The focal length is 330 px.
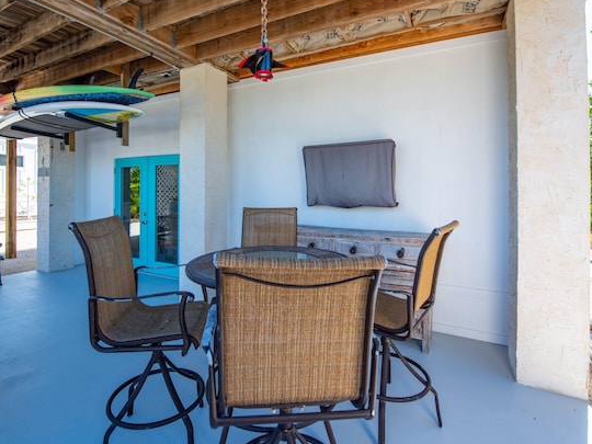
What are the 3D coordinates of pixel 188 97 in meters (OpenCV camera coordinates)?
(-1.43, -1.65, 4.22)

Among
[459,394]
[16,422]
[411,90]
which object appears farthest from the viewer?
[411,90]

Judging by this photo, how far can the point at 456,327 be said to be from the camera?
3595mm

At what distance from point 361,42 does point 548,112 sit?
2236 mm

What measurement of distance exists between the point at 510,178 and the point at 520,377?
1.61 m

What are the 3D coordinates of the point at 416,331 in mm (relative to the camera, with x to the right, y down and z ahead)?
(1155, 1063, 3232)

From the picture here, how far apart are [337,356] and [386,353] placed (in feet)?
3.60

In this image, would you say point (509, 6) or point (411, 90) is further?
point (411, 90)

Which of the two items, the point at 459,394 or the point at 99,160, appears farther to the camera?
the point at 99,160

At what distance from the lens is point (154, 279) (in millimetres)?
5725

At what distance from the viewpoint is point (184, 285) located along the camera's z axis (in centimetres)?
424

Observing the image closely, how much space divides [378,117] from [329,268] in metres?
3.25

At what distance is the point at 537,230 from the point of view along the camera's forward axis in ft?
8.46

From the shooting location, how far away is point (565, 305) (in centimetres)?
252

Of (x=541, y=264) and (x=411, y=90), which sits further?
(x=411, y=90)

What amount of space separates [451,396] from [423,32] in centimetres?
359

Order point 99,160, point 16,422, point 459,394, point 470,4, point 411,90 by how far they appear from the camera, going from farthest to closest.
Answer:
point 99,160
point 411,90
point 470,4
point 459,394
point 16,422

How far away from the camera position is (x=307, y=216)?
4.36m

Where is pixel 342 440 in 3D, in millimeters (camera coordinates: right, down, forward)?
(277, 1321, 1993)

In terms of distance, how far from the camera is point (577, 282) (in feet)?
8.17

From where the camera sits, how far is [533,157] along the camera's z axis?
2.57m

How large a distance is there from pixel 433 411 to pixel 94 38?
4.96 m

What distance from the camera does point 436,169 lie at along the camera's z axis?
3.64 metres
